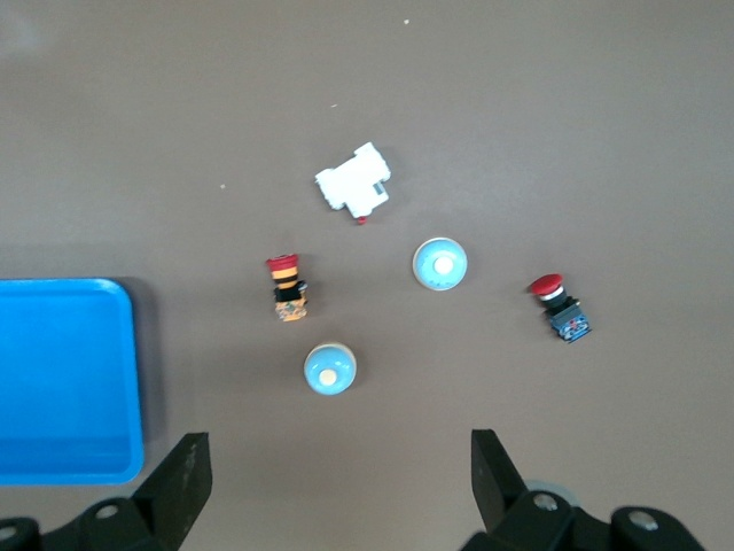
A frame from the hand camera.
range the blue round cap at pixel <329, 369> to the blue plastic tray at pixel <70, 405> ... 36 cm.
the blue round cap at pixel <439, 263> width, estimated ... 6 cm.
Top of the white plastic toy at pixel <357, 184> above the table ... 3 cm.
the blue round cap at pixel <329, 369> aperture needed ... 6 cm.
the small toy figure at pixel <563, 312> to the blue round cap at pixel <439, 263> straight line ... 16 cm.
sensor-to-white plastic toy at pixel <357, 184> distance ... 51 cm.
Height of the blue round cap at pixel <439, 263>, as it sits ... 3 cm.
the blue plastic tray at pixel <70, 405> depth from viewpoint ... 58 cm.
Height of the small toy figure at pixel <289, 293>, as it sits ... 3 cm.
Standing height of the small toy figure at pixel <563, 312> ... 3 cm.
